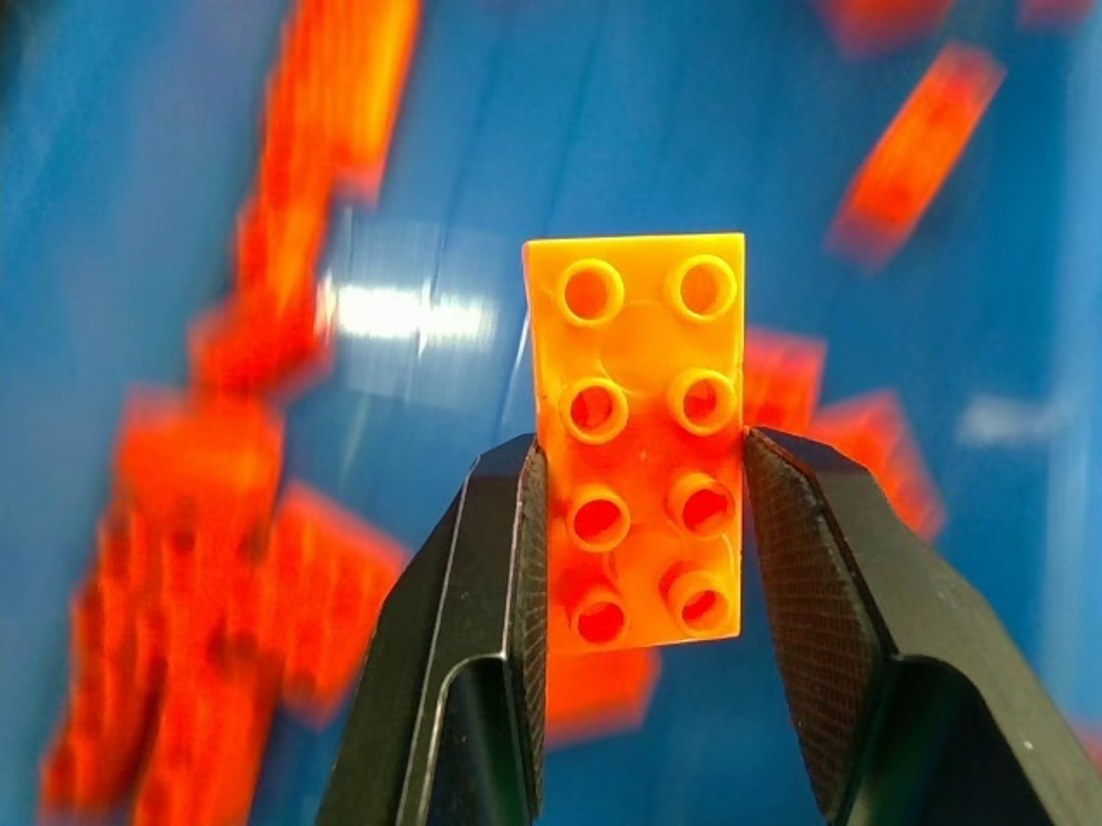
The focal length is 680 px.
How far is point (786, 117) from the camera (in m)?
0.185
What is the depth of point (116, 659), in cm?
14.5
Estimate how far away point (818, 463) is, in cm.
7.7
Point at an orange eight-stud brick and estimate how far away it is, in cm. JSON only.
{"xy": [636, 463], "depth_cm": 9.5}
